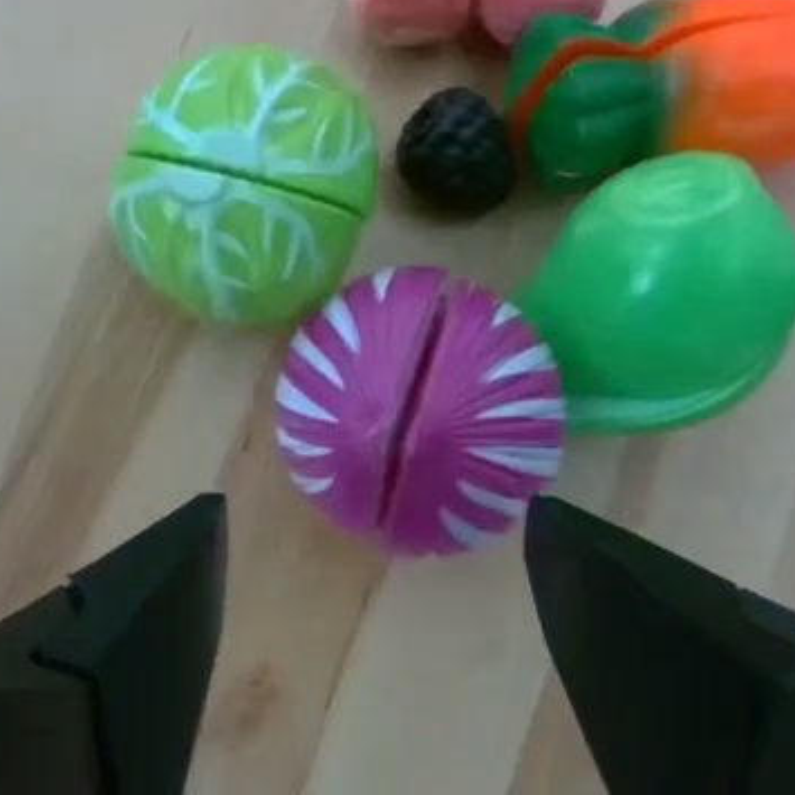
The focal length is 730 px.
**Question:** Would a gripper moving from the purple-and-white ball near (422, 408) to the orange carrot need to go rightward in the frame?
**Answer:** yes

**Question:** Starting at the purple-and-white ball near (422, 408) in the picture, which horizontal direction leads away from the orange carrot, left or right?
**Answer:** left

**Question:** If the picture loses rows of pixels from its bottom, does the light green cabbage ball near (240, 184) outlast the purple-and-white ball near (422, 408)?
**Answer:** yes

